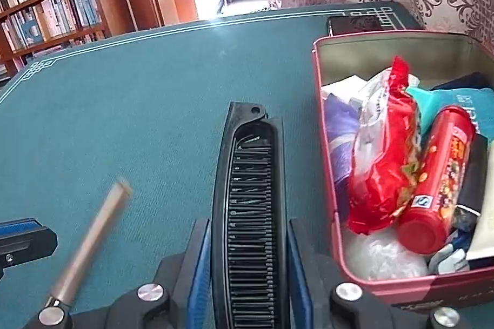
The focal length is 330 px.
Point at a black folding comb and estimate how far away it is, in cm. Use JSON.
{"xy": [250, 235], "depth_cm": 11.3}
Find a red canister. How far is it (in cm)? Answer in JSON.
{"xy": [441, 181], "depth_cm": 14.5}
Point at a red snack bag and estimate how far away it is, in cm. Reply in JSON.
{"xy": [381, 154], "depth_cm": 14.2}
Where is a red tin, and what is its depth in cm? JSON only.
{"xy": [471, 289], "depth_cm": 12.8}
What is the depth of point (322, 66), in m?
0.32
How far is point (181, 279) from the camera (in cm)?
8.6
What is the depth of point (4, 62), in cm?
151.5
